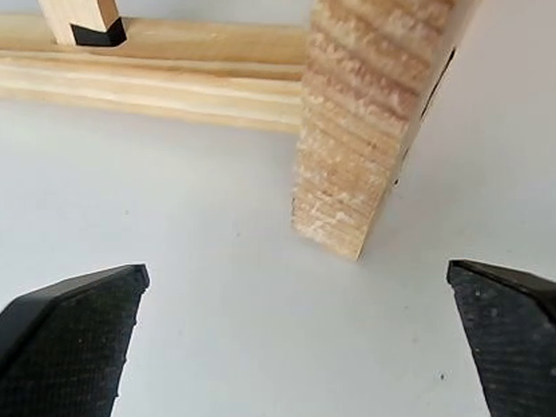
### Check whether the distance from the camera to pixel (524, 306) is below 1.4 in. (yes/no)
No.

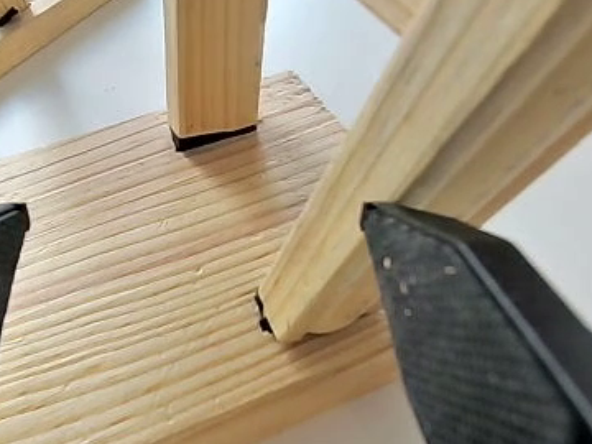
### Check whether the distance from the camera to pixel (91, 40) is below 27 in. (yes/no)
Yes.

